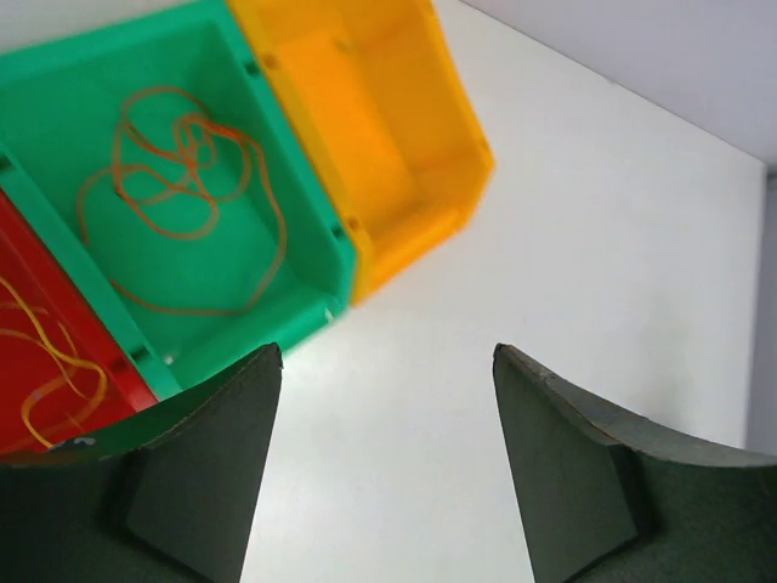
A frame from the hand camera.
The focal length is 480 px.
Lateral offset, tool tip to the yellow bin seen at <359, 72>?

21 mm to the left.

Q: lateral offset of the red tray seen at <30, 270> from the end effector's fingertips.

139 mm to the left.

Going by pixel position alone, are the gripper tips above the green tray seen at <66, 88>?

No.

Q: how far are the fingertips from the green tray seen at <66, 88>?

183 mm.

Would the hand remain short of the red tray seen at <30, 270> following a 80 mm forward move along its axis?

No.

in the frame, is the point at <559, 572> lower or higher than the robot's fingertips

Lower.

